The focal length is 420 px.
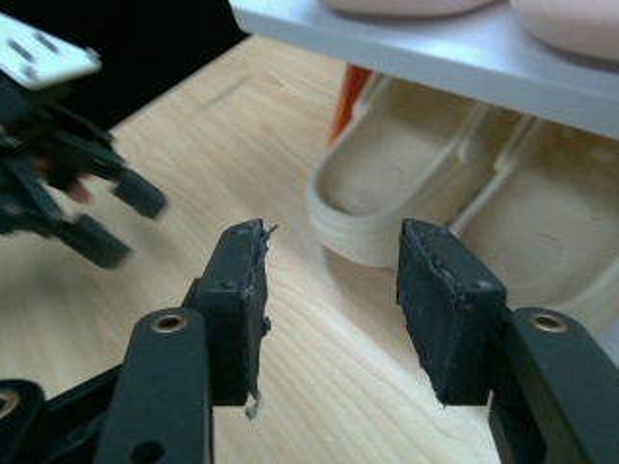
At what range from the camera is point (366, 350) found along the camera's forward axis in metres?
0.263

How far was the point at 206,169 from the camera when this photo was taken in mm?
407

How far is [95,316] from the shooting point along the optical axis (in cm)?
33.2

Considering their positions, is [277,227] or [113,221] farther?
[113,221]

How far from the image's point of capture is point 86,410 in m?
0.063

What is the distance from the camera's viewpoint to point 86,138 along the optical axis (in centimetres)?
29.7

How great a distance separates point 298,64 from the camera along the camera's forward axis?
476mm

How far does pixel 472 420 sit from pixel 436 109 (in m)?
0.194

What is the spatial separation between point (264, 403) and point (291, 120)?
0.270 meters

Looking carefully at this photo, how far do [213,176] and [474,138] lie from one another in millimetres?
239

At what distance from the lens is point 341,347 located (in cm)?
26.9

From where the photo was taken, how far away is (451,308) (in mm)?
75

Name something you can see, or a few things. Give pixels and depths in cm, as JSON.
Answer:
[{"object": "beige slippers", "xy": [430, 194], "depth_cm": 25.0}]

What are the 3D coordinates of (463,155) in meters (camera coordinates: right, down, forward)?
(0.091, -0.045, 0.251)

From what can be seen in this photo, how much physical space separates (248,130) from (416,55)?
0.302 m

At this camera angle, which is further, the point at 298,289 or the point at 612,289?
the point at 298,289

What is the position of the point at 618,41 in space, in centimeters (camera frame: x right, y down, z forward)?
(8.7, -5.4, 12.0)

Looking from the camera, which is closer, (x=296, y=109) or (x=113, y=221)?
(x=113, y=221)
